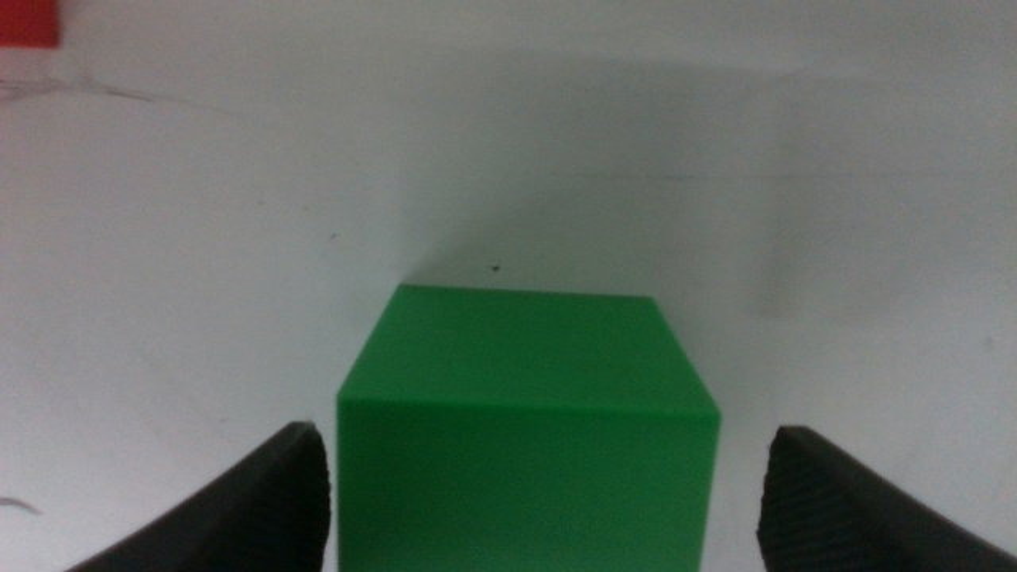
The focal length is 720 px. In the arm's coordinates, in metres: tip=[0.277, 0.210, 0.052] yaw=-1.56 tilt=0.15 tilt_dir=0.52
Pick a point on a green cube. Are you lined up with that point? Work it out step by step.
Green cube: pixel (531, 415)
Going straight down, the gripper lands at: (549, 476)
Offset right in the image ~ -0.003 m
Offset up in the image ~ 0.015 m
Image right, in the arm's axes = (cos(yaw), sin(yaw)) = (cos(-1.56), sin(-1.56)) = (0.011, -1.000)
Image up, in the arm's axes = (-sin(yaw), cos(yaw)) = (1.000, 0.011)
Move = offset right * image right + offset up * image up = -0.003 * (0.011, -1.000) + 0.015 * (1.000, 0.011) = (0.015, 0.003) m
Goal = tip + move = (0.277, 0.210) + (0.015, 0.003) = (0.292, 0.213) m
Length of the move = sqrt(0.015**2 + 0.003**2) = 0.015 m
Lined up (within 0.02 m)? 0.015 < 0.02, so yes
